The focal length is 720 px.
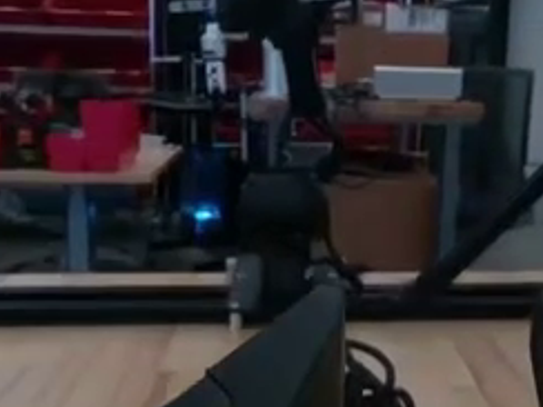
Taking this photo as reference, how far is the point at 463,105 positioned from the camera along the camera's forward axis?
2349 mm

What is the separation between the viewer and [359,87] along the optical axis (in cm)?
249.5

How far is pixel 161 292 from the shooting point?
2.753ft

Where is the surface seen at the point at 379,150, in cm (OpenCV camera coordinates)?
(41.3, -20.2, 269.9)

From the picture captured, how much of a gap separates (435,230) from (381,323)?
1.768m

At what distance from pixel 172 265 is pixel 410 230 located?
1.828 meters

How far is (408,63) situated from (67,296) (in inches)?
77.72

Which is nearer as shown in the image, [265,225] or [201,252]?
[265,225]

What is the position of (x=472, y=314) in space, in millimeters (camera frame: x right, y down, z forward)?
(225, 124, 780)

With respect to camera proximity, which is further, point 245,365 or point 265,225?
point 265,225

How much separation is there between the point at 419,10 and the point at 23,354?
2.254 m

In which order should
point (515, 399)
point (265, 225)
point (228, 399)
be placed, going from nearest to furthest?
point (228, 399) < point (515, 399) < point (265, 225)

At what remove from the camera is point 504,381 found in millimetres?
620

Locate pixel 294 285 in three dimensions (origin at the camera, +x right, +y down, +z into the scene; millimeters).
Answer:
(27, 88, 776)

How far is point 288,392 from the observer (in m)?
0.072

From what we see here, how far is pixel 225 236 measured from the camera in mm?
3927

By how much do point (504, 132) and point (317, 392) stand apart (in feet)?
10.230

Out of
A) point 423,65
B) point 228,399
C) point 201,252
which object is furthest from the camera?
point 201,252

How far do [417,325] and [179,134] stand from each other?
2993 mm

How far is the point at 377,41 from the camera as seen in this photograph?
8.482 feet

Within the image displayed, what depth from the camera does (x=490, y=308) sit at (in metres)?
0.781

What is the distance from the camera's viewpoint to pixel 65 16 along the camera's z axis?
461.0 cm
